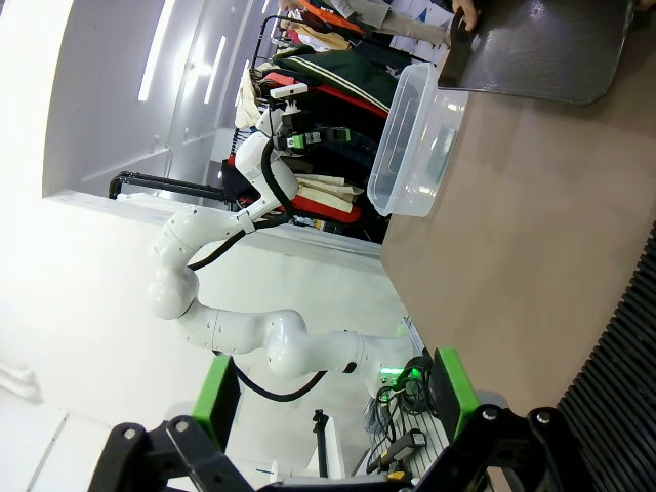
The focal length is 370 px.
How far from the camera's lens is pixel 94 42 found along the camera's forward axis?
1746 mm

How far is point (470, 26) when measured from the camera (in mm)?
543

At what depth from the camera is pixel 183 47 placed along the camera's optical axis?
3.364 metres

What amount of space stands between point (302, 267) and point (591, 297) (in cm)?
175.9

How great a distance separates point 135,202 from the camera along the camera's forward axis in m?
2.095

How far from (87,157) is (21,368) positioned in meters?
1.841

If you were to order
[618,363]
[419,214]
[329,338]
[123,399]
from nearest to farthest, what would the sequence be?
[618,363] < [419,214] < [329,338] < [123,399]

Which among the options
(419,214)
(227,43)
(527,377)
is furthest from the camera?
(227,43)

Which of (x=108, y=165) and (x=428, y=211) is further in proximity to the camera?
(x=108, y=165)

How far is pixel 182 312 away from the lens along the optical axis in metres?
0.852

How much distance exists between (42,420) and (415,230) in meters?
3.172

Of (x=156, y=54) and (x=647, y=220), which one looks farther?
(x=156, y=54)

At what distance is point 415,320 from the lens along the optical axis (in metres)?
0.723

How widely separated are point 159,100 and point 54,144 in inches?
68.34

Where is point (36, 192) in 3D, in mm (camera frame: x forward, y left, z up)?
(1744, 1802, 377)

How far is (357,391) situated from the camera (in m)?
2.294

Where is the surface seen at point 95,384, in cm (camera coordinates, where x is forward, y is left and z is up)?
(224.3, 173.4, -97.7)

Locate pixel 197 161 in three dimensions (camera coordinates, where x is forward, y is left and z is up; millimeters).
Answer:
(5509, 2096, 1464)

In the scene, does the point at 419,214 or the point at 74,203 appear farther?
the point at 74,203

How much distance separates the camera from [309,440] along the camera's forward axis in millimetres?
2463

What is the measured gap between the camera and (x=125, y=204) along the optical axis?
6.579ft

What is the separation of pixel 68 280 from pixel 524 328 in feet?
8.114

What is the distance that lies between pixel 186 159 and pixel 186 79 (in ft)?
4.472
